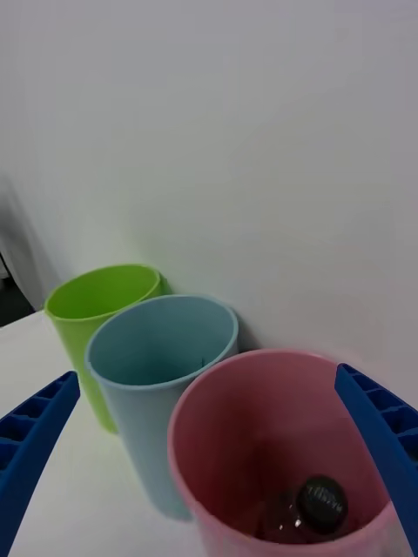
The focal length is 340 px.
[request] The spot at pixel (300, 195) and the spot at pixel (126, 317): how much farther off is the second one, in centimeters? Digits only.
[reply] 16.3
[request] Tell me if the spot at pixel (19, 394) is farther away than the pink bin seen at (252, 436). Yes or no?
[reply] Yes.
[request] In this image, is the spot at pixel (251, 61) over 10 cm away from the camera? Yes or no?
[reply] Yes.
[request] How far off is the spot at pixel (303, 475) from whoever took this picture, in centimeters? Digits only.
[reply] 36.7
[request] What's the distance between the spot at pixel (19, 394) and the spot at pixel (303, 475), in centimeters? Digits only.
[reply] 54.8
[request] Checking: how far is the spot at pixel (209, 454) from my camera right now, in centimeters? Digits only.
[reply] 31.5
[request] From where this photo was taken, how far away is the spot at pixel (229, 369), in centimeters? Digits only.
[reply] 31.6
